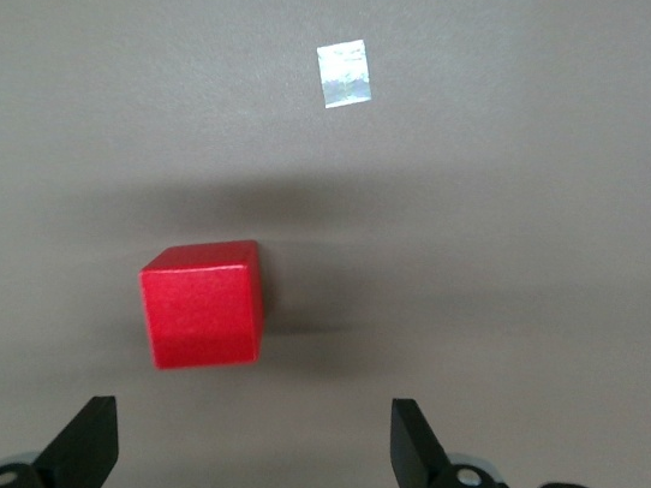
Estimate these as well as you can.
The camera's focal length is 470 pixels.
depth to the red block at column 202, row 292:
205 millimeters.
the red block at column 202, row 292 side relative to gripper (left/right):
Left.
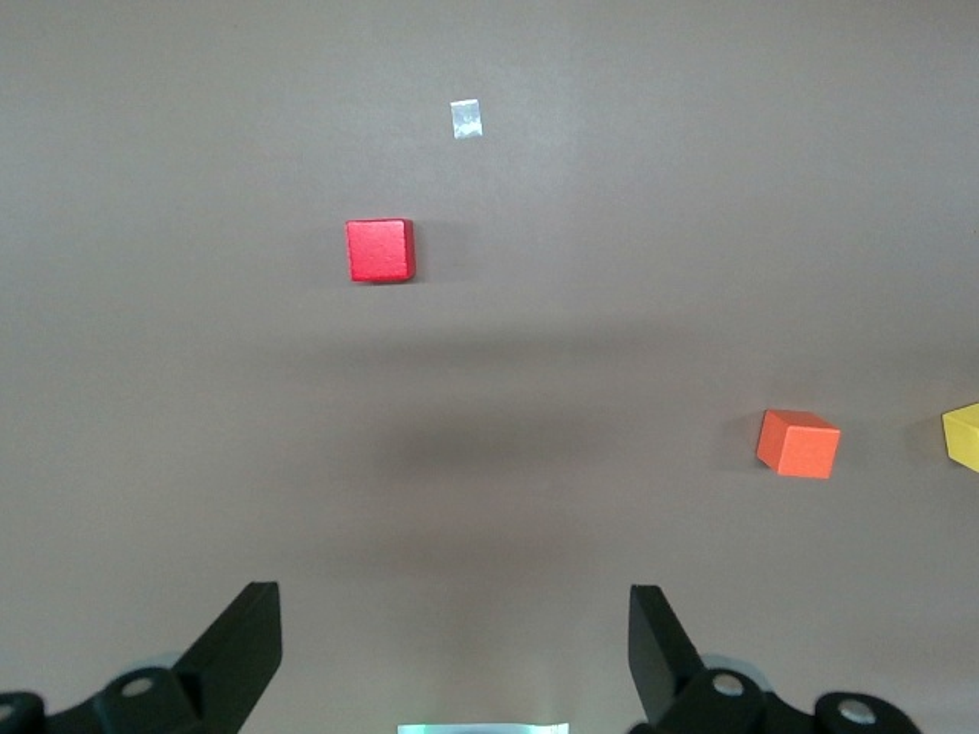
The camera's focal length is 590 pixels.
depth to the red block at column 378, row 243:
483 millimeters.
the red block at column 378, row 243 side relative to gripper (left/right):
Left.
